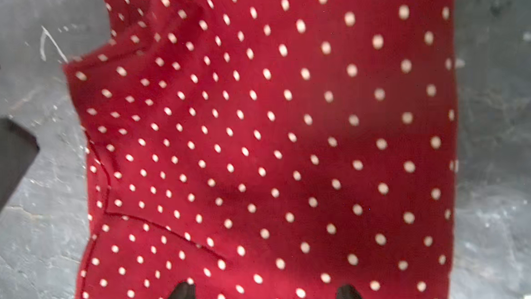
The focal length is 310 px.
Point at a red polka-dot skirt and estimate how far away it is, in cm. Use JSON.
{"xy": [264, 97], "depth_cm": 12.9}
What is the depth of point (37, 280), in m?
0.270
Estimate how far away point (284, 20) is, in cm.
11.6
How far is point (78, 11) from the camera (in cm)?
22.8
